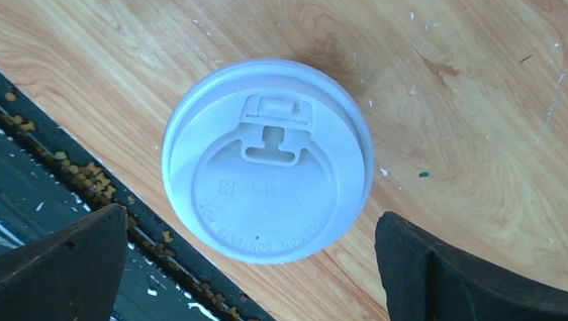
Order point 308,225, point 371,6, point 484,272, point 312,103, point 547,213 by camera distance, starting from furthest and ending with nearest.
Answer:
point 547,213
point 371,6
point 308,225
point 312,103
point 484,272

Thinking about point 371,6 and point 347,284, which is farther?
point 347,284

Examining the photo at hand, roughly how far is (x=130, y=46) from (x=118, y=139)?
0.207ft

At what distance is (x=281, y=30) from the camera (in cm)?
25.7

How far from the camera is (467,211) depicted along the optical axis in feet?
0.95

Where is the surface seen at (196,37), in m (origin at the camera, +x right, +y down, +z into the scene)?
(-0.053, -0.075, 0.262)

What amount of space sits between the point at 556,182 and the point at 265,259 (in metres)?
0.20

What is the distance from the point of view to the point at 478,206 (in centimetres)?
28.6

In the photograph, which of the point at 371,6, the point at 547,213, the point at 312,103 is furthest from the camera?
the point at 547,213

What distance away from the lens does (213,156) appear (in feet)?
0.56

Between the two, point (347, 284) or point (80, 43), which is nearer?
point (80, 43)

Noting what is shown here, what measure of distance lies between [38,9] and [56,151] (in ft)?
0.34

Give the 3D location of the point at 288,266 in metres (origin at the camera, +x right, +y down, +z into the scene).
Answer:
(0.003, 0.077, 0.313)

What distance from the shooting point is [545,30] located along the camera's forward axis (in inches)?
9.73

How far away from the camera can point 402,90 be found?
26.4cm

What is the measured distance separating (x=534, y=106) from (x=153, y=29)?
23.3 centimetres

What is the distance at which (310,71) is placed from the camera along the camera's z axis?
171mm

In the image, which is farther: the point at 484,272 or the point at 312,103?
the point at 312,103

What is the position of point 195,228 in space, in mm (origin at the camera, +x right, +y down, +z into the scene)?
(-37, 29, 181)

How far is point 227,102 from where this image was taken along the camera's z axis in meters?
0.16

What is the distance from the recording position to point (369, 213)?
294 millimetres

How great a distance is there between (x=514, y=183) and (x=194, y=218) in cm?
20.9

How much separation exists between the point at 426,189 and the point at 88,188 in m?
0.24
